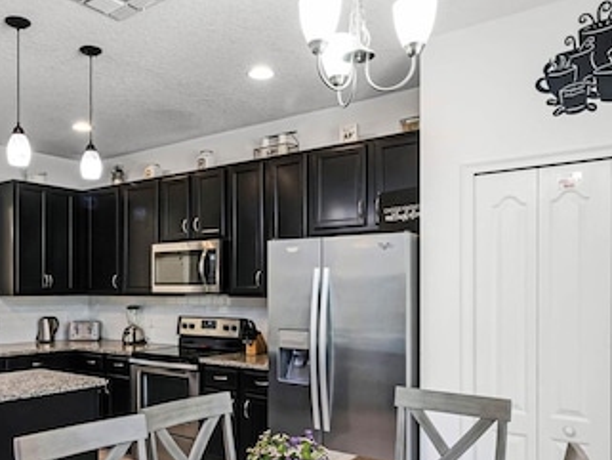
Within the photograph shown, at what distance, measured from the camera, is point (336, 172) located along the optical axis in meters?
4.30

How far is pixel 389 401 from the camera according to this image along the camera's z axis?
341 cm

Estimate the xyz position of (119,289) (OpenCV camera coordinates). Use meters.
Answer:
(-1.77, 0.56, 5.35)

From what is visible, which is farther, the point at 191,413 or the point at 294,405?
the point at 294,405

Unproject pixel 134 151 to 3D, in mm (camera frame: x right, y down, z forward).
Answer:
(-1745, -782, 5900)

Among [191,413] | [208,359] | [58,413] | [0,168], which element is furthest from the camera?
[0,168]

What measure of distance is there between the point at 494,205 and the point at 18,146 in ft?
7.83

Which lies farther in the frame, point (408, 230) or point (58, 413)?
point (408, 230)

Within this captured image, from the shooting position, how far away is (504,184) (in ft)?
10.5

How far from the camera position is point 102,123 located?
4.81 meters

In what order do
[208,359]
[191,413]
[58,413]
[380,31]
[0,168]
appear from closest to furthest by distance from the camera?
[191,413]
[58,413]
[380,31]
[208,359]
[0,168]

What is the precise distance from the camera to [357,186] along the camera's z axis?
419 centimetres

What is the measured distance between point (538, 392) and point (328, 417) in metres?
1.19

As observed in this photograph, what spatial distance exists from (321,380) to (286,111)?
221cm

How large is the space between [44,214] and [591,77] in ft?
14.5

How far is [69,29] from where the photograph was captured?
3094mm

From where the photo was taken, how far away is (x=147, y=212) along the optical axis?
207 inches

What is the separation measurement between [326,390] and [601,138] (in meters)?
1.94

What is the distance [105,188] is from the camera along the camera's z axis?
5614 mm

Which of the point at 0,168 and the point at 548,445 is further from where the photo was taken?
the point at 0,168

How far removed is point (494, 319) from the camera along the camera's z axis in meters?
3.17

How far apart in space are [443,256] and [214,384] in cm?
200

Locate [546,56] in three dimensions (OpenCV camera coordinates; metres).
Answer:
(1.13, -0.81, 3.16)
